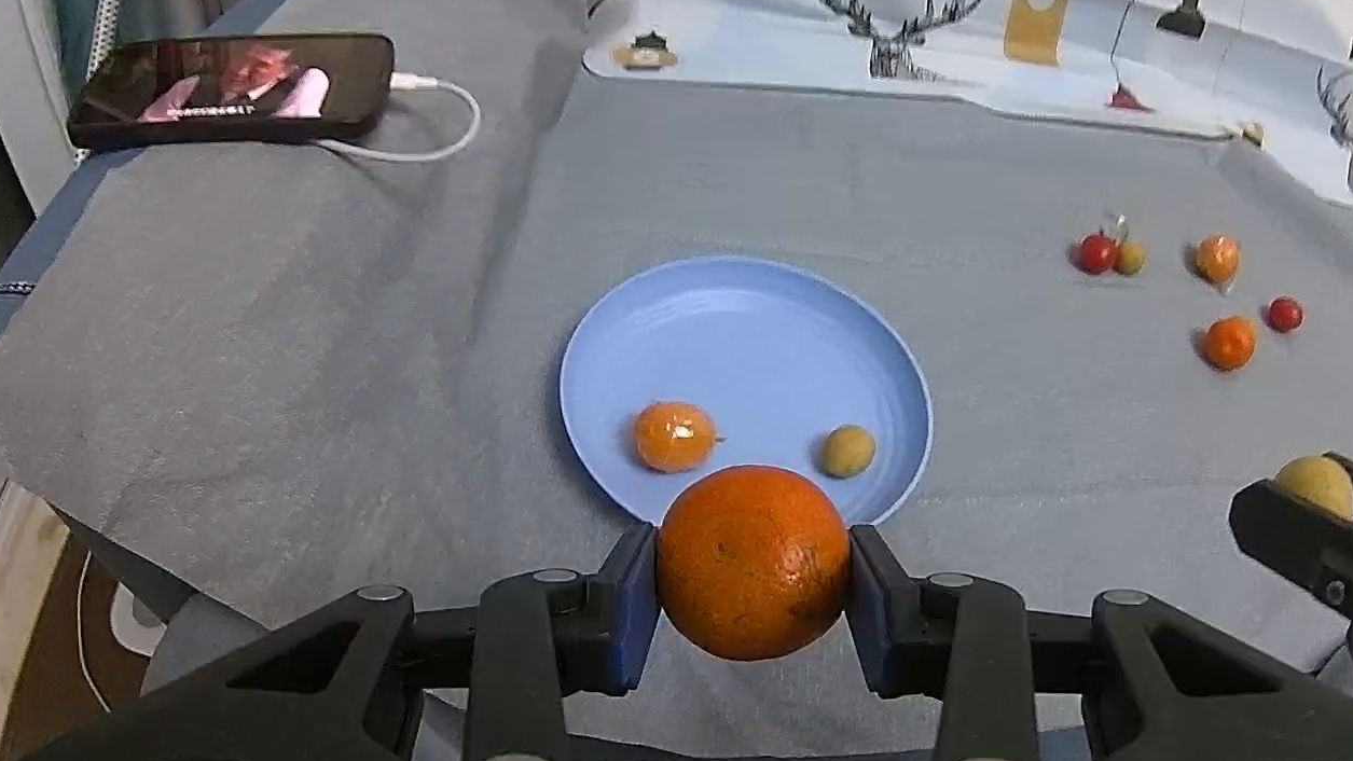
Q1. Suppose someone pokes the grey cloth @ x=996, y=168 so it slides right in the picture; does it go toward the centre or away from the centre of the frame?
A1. away from the centre

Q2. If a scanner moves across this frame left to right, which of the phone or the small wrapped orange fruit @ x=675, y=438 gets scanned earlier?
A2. the phone

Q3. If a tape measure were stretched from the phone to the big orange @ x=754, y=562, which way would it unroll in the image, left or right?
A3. right

